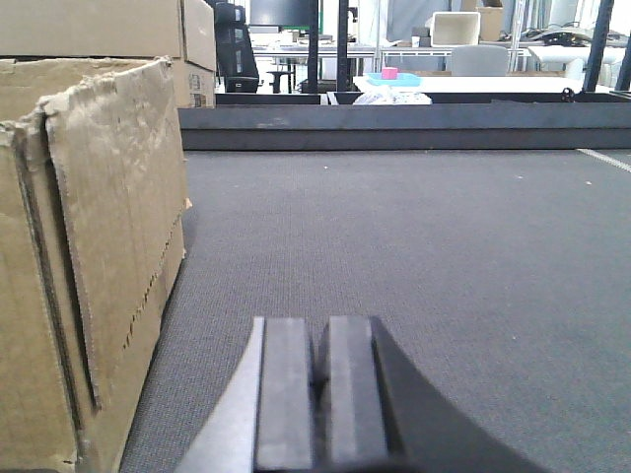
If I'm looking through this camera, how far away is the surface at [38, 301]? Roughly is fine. Maybe 19 cm.
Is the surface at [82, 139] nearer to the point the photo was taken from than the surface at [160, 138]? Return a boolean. True
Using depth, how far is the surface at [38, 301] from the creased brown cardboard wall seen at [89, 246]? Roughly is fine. I'd say 3 cm.
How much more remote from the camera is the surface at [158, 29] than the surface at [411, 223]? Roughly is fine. Looks like 26 cm.
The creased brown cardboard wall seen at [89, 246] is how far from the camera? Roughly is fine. Looks like 21 cm.
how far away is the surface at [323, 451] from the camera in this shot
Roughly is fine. The depth is 8 cm.
